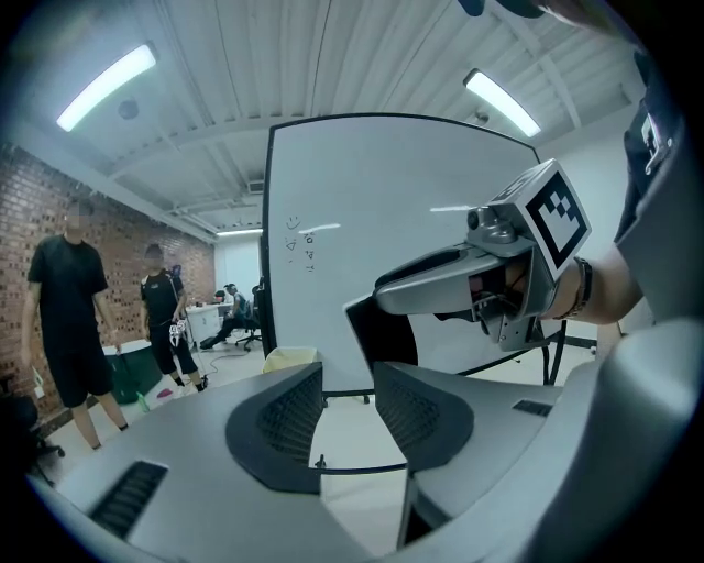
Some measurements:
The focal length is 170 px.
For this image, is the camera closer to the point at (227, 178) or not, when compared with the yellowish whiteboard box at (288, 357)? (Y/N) N
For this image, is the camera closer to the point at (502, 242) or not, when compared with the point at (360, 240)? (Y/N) Y
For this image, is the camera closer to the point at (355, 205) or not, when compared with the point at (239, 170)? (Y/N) Y
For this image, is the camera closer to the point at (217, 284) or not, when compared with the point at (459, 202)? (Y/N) N
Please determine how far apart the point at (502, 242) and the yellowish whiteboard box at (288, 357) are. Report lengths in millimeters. roughly 505 millimetres
